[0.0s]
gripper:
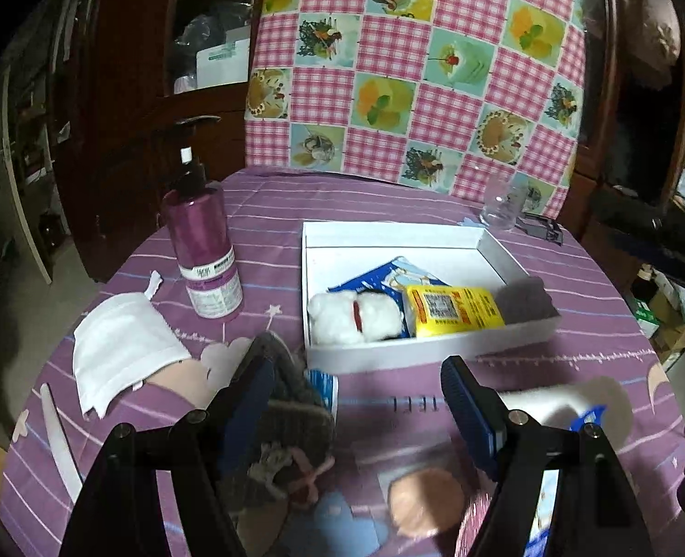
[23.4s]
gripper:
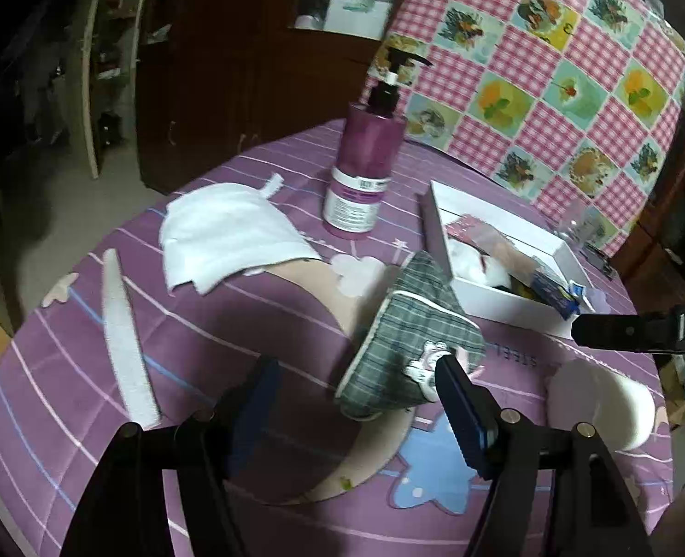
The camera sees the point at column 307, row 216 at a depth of 0.30 meters.
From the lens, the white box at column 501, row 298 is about 0.23 meters away.
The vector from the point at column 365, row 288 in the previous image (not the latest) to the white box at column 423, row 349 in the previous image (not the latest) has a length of 0.11 meters.
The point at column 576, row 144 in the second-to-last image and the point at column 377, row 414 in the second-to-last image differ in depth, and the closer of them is the point at column 377, row 414 in the second-to-last image.
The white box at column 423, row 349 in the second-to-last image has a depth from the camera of 0.22 meters.
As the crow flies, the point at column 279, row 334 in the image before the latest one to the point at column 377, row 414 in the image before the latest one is 0.12 meters.
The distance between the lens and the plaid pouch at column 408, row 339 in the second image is 0.17 meters.
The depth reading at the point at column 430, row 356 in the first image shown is 0.23 meters.
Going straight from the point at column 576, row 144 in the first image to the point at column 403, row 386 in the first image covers 0.64 meters.
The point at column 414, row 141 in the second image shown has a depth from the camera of 0.59 meters.
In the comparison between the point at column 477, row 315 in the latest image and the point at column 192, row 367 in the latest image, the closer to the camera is the point at column 192, row 367 in the latest image.
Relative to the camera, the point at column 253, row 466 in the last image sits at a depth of 0.13 meters.
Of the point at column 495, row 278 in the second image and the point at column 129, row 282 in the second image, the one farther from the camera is the point at column 495, row 278 in the second image.
